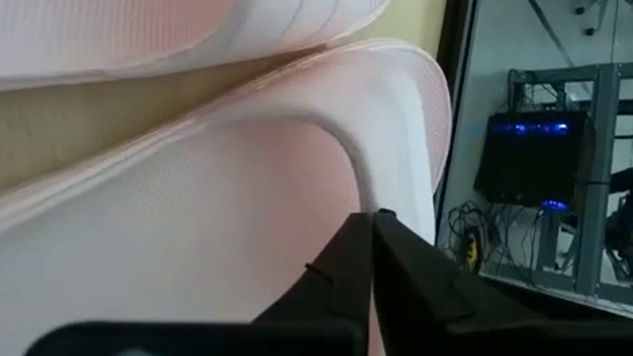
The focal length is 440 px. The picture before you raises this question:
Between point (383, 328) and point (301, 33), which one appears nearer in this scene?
point (383, 328)

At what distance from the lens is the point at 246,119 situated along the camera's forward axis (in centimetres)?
14.0

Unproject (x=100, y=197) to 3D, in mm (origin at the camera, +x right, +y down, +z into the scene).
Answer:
(-62, 5, 126)

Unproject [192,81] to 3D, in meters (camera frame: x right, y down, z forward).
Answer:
(-0.041, -0.032, 0.144)

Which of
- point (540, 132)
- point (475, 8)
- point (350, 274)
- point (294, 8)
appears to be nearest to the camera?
point (350, 274)

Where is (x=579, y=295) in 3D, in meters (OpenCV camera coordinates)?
(1.317, 0.590, 2.168)

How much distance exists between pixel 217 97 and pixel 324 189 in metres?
0.06

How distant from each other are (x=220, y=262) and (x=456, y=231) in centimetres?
214.8

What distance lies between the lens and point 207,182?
153 millimetres

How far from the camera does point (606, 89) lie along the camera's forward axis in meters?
2.16

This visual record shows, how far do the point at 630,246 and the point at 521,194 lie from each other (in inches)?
26.36

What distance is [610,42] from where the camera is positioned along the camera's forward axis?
11.691ft

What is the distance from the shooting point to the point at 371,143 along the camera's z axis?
13.0cm

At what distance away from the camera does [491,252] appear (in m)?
2.47

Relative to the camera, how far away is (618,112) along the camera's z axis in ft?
7.70

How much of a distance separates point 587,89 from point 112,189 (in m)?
2.75

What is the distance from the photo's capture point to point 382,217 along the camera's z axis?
10.1 cm

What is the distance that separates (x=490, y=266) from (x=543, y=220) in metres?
0.40

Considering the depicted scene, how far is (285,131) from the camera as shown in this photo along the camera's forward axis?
163 millimetres

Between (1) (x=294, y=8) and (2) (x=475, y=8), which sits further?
(2) (x=475, y=8)

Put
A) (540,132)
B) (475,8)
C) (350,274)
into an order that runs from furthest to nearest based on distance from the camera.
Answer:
(540,132)
(475,8)
(350,274)

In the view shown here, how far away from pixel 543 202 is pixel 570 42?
6.171 ft

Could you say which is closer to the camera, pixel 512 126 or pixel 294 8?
pixel 294 8
